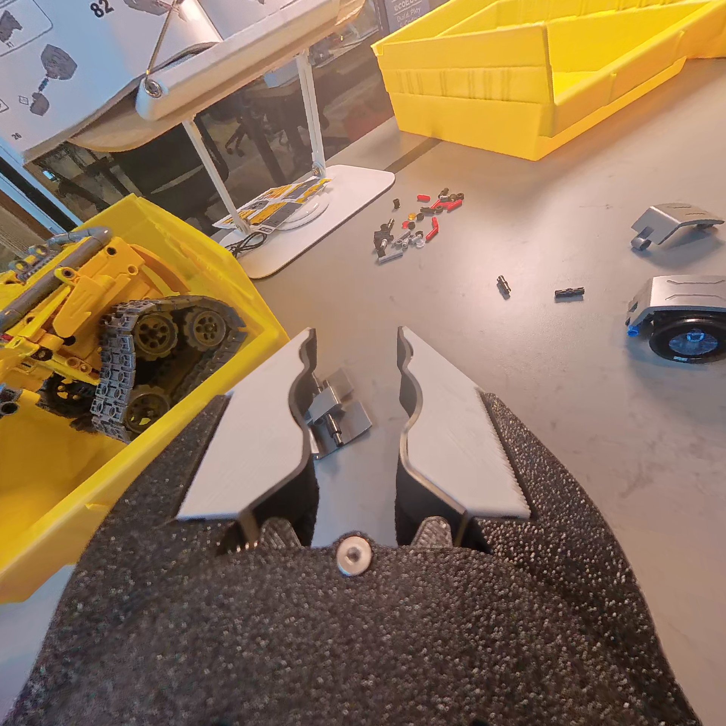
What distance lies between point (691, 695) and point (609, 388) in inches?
4.59

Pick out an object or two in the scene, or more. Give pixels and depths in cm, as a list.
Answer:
- panel [672, 225]: 18.8 cm
- yellow tracked brick vehicle [118, 326]: 20.1 cm
- wheel assembly [685, 324]: 14.3 cm
- yellow bin [135, 456]: 17.0 cm
- small grey hinged brick assembly [337, 412]: 20.5 cm

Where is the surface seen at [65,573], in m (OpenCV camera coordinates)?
(-0.195, 0.138, 0.199)

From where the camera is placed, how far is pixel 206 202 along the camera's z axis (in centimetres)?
181.8

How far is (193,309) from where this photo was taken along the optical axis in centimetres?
25.2

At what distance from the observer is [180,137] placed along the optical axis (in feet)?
5.729

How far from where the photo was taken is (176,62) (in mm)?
232

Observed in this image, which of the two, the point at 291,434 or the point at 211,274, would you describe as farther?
the point at 211,274

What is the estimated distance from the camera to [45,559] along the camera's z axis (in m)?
0.163

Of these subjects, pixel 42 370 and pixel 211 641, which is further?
pixel 42 370

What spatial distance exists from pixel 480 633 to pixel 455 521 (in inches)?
0.86

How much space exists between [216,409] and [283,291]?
248 millimetres

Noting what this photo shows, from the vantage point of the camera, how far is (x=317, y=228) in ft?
1.200

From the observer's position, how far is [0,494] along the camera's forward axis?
194 mm

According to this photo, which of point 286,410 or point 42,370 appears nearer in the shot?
point 286,410

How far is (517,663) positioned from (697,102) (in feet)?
1.545

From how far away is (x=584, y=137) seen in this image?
306 millimetres

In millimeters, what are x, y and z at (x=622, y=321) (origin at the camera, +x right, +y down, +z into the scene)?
(155, -25, 182)
